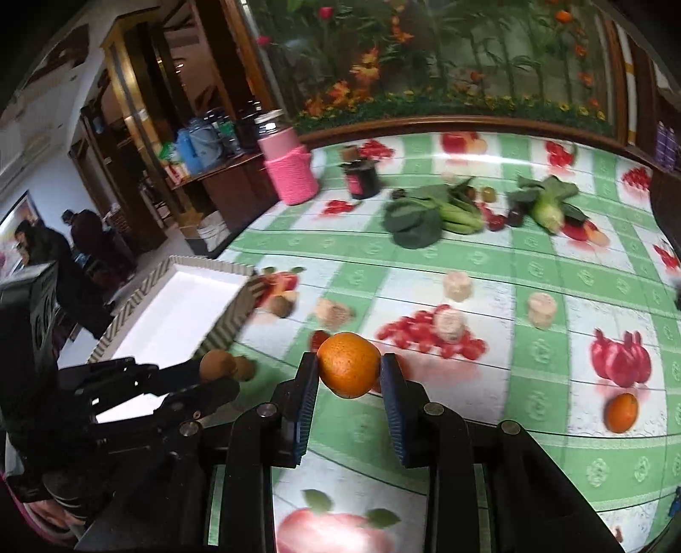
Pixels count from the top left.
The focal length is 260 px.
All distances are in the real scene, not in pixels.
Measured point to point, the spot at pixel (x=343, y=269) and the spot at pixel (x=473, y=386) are 8 inches apart.
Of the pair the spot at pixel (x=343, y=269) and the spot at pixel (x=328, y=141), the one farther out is the spot at pixel (x=328, y=141).
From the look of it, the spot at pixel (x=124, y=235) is 107 inches from the camera.
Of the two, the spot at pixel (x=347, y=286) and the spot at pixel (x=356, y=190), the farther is the spot at pixel (x=356, y=190).
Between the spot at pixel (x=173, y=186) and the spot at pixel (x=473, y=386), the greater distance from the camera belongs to the spot at pixel (x=173, y=186).
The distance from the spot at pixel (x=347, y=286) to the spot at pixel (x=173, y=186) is 79 inches.
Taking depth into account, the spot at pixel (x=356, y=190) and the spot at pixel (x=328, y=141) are 37 inches apart.
